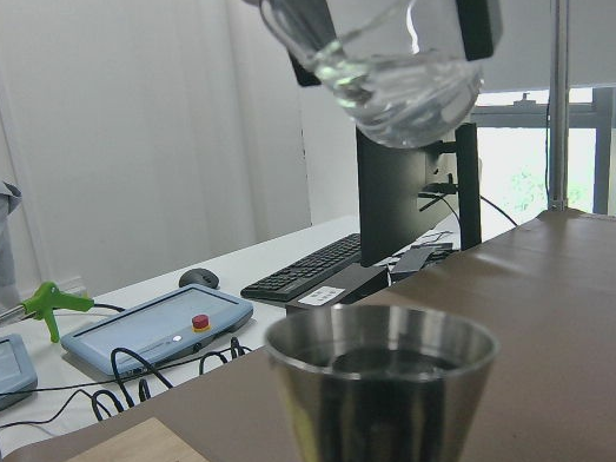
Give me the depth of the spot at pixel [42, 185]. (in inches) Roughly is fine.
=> Its depth is about 93 in.
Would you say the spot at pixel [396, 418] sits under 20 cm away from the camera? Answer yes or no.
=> Yes
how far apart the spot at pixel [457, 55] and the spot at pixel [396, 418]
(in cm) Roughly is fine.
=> Approximately 12 cm.
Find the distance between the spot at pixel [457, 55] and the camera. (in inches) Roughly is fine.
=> Roughly 7 in.
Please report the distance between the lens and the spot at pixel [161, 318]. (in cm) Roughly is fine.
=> The depth is 106 cm.
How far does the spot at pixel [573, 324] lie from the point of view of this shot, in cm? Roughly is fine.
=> Approximately 71 cm.
